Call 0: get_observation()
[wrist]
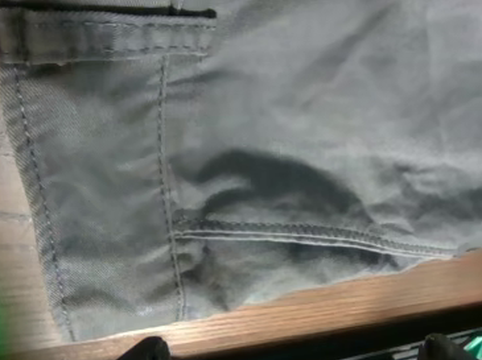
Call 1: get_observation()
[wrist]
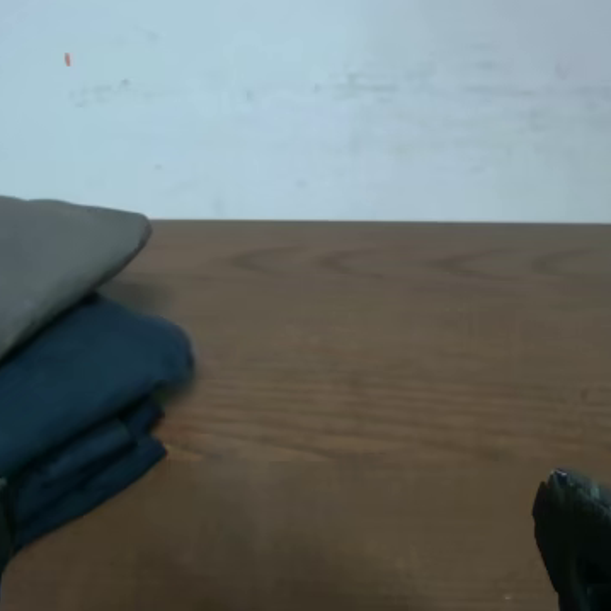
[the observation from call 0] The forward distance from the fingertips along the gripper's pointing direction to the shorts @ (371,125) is eight centimetres.
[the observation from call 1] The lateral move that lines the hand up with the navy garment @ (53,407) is eleven centimetres to the left.
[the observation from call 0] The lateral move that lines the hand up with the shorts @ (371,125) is three centimetres to the right.
